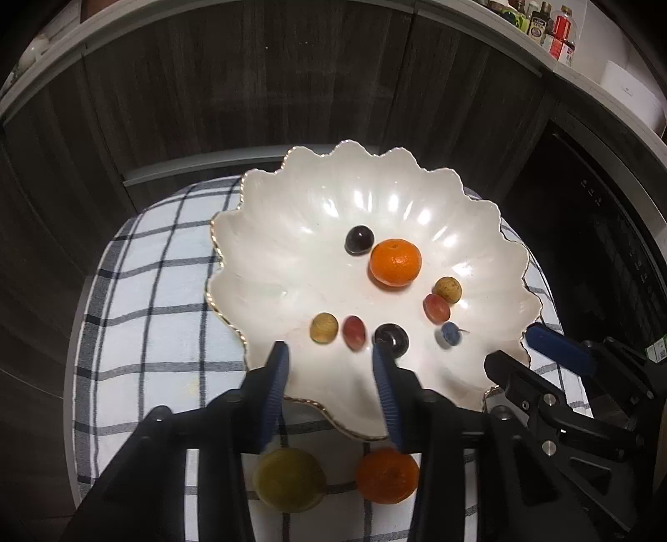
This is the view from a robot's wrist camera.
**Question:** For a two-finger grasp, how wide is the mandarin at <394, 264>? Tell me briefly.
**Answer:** The mandarin at <394, 264> is roughly 45 mm across.

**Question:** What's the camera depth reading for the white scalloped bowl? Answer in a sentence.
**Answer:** The image puts the white scalloped bowl at a depth of 234 mm.

